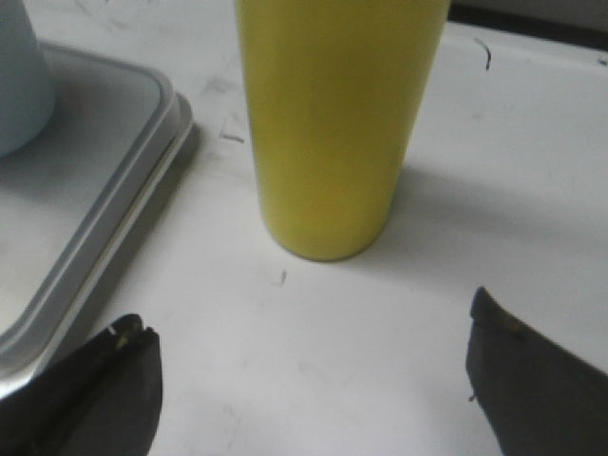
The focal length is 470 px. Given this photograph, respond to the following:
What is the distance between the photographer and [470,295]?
0.209 meters

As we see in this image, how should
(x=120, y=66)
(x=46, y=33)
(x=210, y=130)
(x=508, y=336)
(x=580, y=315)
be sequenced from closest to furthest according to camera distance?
(x=508, y=336)
(x=580, y=315)
(x=120, y=66)
(x=210, y=130)
(x=46, y=33)

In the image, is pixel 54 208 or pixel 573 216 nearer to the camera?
pixel 54 208

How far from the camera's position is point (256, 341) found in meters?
0.197

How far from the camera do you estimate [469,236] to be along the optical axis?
0.225 m

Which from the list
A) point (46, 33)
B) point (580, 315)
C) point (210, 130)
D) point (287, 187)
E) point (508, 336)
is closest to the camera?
point (508, 336)

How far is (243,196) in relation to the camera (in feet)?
0.775

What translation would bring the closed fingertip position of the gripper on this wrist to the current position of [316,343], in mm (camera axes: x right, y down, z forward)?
(4, 21, 80)

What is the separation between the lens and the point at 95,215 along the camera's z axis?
0.187 metres

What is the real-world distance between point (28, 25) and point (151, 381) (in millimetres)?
149

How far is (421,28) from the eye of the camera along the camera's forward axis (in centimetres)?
12.1

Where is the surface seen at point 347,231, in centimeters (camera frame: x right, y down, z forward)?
(1.9, 0.6, 19.8)

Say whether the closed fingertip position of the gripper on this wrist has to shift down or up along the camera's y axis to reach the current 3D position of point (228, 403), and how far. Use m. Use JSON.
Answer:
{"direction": "down", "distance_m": 0.041}

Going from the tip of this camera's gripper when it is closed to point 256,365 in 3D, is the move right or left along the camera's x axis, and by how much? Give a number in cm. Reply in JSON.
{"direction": "left", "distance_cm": 2.1}

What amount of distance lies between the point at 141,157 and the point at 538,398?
17.5 centimetres

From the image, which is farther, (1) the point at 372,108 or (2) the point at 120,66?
(2) the point at 120,66

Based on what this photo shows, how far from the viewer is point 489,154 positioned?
0.829 feet

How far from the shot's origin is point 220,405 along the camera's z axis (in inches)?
7.20

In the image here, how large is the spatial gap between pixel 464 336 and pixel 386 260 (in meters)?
0.046

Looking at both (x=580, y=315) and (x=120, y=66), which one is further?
(x=120, y=66)

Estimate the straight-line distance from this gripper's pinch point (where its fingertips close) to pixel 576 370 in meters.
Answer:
0.057

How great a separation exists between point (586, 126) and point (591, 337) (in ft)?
0.413

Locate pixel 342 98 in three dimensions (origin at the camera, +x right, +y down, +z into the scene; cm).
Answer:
(1.2, -3.4, 13.3)

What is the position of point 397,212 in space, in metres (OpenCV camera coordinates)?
(0.048, -0.002, 0.232)

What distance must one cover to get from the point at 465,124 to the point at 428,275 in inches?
3.89

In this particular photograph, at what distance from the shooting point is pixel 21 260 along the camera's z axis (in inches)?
6.94

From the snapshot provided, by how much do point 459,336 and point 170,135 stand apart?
159 millimetres
